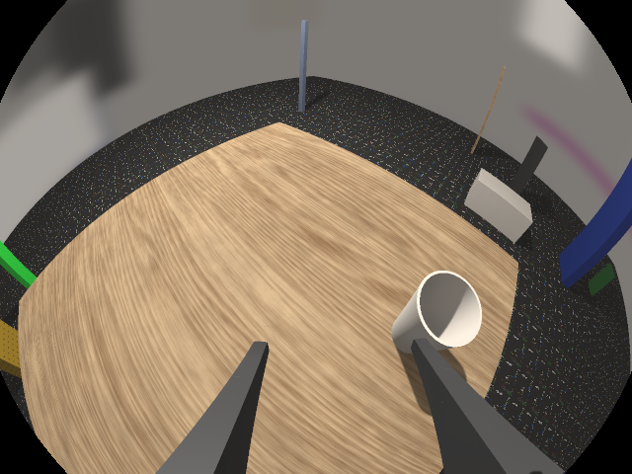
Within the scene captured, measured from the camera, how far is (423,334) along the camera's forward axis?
161 mm

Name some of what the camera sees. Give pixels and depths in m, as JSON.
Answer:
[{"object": "cup", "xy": [440, 313], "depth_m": 0.220}]

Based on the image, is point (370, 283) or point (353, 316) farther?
point (370, 283)

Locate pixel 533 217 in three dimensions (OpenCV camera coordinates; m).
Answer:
(2.418, -0.214, 1.480)

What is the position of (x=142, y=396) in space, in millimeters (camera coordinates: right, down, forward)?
(-223, 205, 153)

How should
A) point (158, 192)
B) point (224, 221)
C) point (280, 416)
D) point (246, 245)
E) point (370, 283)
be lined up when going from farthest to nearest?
point (158, 192), point (224, 221), point (246, 245), point (370, 283), point (280, 416)

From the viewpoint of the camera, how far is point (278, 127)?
1.976 ft

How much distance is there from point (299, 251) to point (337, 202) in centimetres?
12.7

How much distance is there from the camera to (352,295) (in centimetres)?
27.4

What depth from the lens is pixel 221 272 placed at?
284 mm

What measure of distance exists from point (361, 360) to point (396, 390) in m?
0.059

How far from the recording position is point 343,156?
50.0cm

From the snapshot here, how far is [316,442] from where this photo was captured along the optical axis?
6.08 inches

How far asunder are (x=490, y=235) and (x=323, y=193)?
5.090 ft

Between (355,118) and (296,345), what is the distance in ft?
9.103

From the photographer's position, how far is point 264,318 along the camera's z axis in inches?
9.75

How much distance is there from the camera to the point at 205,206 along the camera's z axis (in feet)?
1.201

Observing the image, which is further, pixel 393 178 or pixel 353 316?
pixel 393 178
